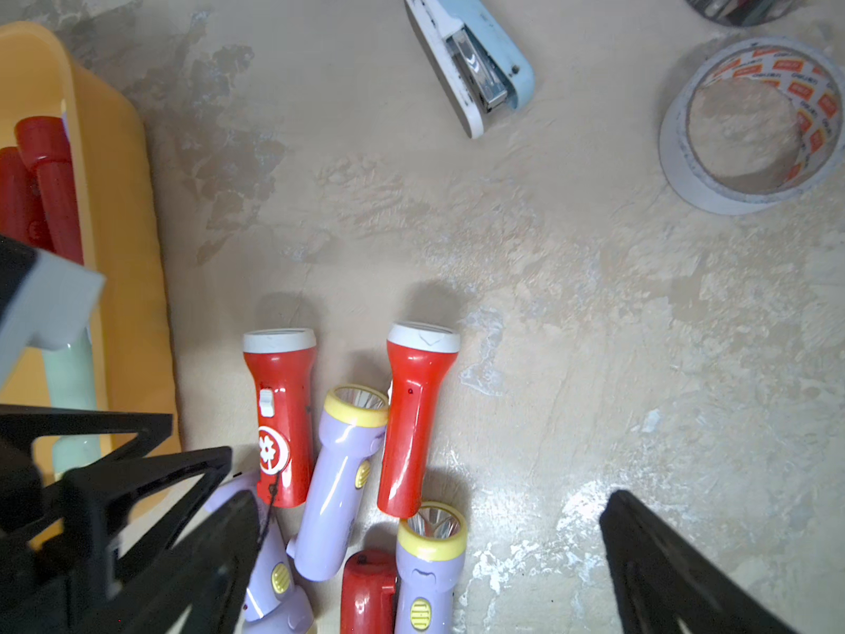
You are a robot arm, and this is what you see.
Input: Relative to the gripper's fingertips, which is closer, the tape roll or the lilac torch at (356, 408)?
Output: the lilac torch
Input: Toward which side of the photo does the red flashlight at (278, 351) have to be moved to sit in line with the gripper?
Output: right
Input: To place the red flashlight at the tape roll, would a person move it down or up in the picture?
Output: up
